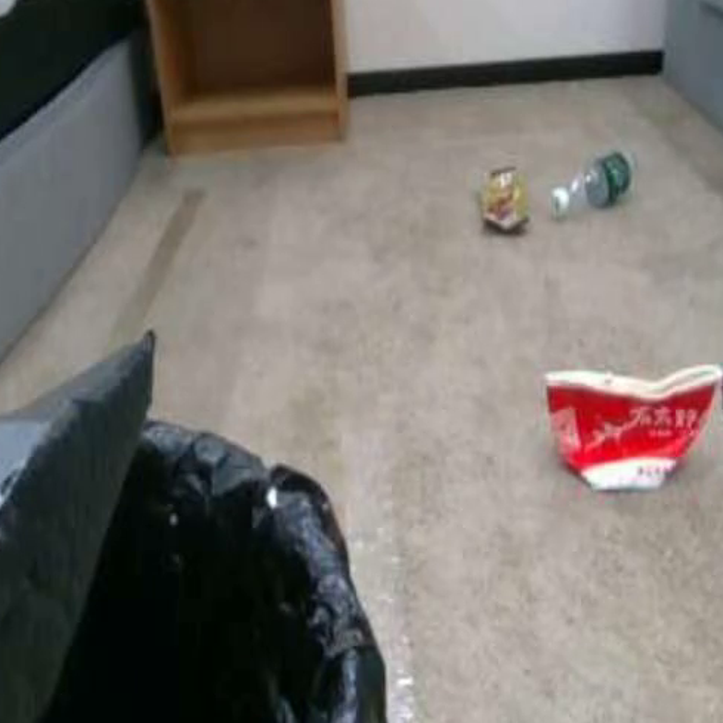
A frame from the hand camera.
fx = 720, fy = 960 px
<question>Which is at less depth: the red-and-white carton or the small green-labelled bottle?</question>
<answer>the red-and-white carton</answer>
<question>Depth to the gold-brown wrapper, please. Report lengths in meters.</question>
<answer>1.3 m</answer>
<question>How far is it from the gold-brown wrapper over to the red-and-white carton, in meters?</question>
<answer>0.6 m</answer>
